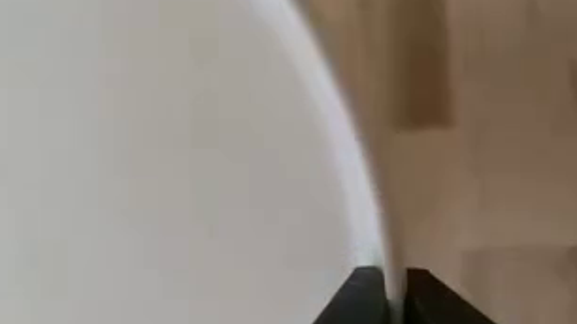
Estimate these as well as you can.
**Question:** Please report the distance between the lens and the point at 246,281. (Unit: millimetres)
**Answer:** 115 mm.

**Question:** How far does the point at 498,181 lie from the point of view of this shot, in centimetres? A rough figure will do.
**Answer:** 19 cm.

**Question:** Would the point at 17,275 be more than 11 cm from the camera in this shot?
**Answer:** Yep.

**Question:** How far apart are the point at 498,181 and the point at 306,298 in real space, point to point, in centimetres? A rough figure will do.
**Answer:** 10 cm.

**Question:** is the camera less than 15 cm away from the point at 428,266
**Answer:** Nope.

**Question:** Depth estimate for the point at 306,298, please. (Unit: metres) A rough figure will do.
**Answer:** 0.11 m.

